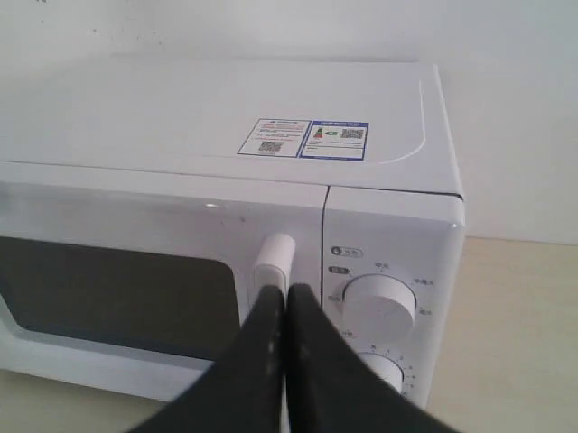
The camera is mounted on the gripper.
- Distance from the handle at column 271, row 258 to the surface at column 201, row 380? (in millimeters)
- 185 mm
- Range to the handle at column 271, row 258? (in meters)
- 0.259 m
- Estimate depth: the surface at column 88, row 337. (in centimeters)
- 42.0 cm
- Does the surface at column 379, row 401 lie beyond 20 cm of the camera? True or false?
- false
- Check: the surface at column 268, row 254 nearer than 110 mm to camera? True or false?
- false
